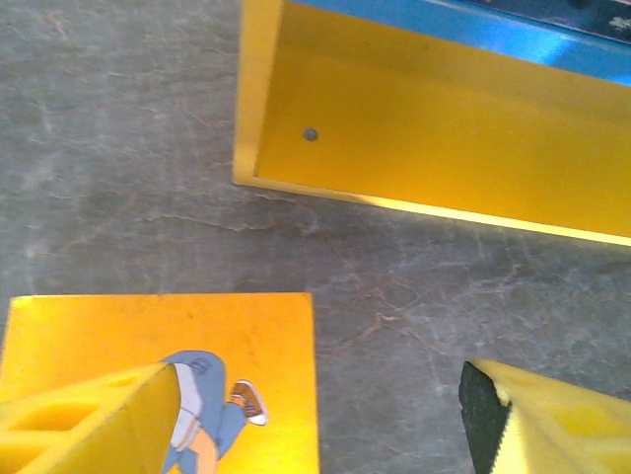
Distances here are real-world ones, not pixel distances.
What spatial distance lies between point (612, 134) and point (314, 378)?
0.301 meters

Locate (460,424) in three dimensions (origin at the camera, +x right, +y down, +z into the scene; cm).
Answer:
(8.6, 10.7, 22.1)

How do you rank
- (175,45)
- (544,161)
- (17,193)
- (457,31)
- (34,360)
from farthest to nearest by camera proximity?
(544,161), (175,45), (17,193), (34,360), (457,31)

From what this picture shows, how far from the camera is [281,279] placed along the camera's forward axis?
22.4cm

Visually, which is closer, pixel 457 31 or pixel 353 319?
pixel 457 31

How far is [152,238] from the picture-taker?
0.215 m

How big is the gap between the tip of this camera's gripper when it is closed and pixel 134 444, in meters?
0.041

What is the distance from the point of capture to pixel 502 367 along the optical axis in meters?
0.085

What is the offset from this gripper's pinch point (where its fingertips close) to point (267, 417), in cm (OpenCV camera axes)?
(-2.2, 5.1, 9.2)

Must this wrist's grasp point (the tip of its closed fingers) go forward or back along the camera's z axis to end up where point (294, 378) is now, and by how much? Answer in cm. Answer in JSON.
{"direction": "forward", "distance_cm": 9.9}

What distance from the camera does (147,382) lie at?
8.4 centimetres

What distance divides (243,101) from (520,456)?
0.494 ft

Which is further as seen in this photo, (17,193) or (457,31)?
(17,193)

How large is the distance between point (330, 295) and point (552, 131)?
0.701 feet

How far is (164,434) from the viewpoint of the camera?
9.4cm

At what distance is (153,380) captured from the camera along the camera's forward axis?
8.6cm

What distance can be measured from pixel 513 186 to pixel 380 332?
0.140 metres

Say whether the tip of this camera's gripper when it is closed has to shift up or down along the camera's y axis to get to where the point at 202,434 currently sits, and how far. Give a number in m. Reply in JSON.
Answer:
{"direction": "down", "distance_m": 0.056}

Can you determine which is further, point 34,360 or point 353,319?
point 353,319

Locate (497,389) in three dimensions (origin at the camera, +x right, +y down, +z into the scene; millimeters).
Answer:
(36, 29, 75)

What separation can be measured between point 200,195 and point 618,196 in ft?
0.980

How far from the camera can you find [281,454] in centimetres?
18.2

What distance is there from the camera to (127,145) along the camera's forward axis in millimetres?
228

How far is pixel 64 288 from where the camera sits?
0.198m

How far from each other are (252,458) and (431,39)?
0.297 metres

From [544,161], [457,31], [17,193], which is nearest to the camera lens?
[457,31]

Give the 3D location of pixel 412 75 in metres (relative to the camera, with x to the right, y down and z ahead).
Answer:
(0.073, -0.116, 0.275)
